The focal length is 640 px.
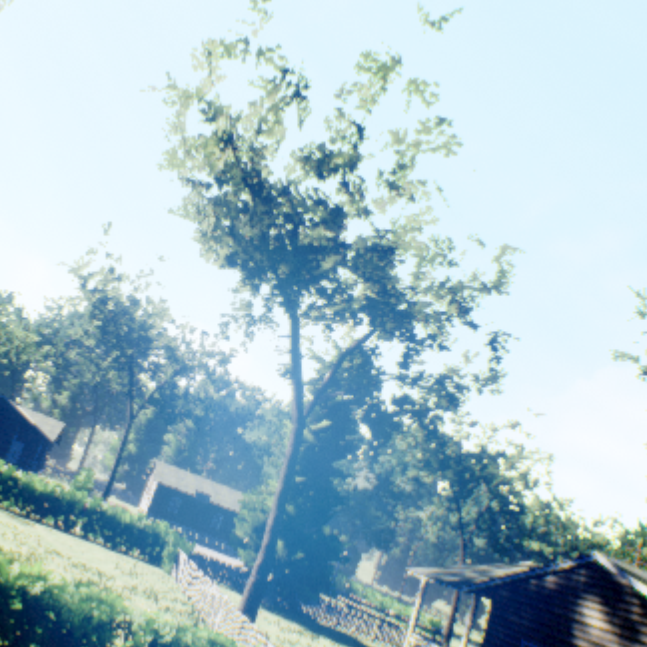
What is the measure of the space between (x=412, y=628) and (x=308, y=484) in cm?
1075

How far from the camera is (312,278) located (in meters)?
28.0

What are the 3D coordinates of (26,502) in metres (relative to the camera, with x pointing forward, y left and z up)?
(32.50, 16.38, -9.92)

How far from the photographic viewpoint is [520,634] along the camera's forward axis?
22.8 m

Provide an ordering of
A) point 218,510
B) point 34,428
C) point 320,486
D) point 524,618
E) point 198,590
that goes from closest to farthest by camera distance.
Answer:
point 524,618, point 198,590, point 320,486, point 34,428, point 218,510

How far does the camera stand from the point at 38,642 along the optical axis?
1006 centimetres

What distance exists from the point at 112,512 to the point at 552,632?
22.6 m

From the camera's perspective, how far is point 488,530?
62475mm

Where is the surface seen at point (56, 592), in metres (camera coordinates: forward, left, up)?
(10.48, 4.72, -4.77)

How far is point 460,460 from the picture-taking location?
6275 centimetres

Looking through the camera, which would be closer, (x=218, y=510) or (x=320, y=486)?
(x=320, y=486)

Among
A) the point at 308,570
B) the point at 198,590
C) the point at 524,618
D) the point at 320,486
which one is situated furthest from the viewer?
the point at 320,486

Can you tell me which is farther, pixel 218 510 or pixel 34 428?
pixel 218 510

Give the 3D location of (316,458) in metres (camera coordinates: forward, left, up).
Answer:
(37.63, 0.74, -7.93)

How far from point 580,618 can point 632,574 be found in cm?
246

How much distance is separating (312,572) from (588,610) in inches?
696

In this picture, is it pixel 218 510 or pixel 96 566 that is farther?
pixel 218 510

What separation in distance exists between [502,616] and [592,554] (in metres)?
4.96

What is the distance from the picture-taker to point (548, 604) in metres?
22.3

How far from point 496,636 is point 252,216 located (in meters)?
17.6

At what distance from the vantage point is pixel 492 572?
95.4 feet

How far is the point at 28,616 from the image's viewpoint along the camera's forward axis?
33.6ft

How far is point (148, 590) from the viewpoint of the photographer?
82.0 ft
